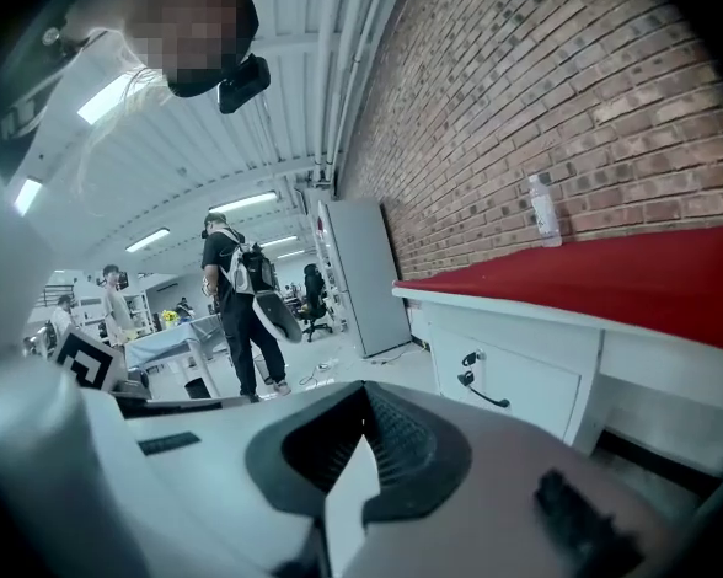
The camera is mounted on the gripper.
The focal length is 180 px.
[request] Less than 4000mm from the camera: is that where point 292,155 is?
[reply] Yes
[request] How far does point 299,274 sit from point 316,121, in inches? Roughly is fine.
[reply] I'd say 118in.
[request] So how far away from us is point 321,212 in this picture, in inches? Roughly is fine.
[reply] Roughly 64in.
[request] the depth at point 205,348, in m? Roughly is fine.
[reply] Approximately 1.15m.
